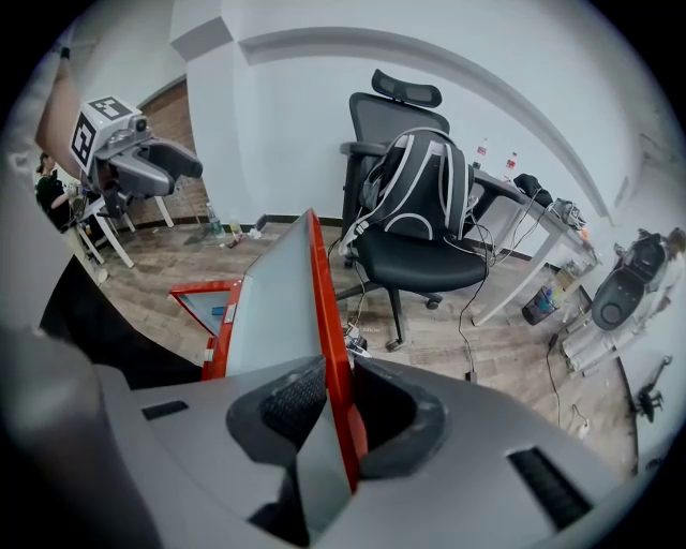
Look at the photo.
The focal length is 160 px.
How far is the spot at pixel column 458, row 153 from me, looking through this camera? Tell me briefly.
Its depth is about 34.7 centimeters.

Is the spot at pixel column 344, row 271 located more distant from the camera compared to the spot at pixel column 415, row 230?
Yes

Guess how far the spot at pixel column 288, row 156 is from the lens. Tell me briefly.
Maybe 102.0 centimeters.

